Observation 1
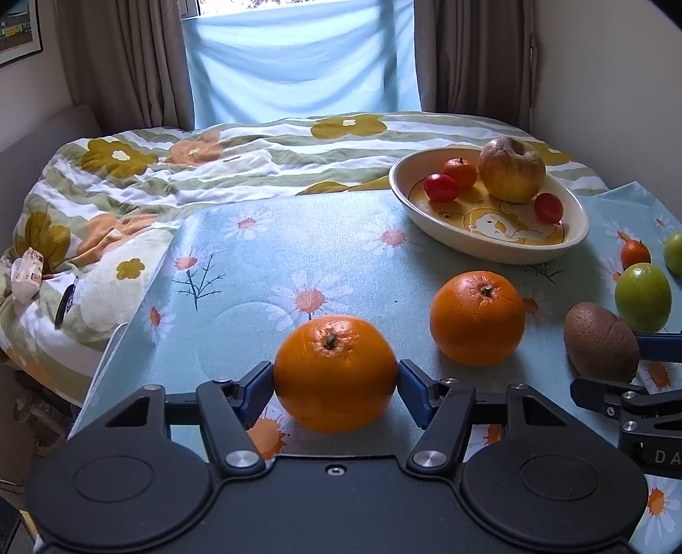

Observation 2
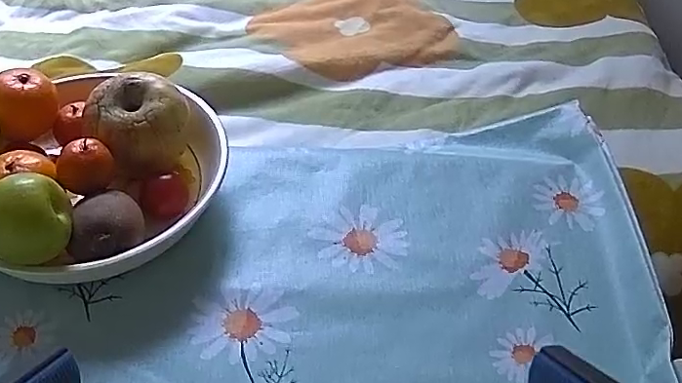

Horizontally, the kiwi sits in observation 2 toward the left.
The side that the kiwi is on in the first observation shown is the right.
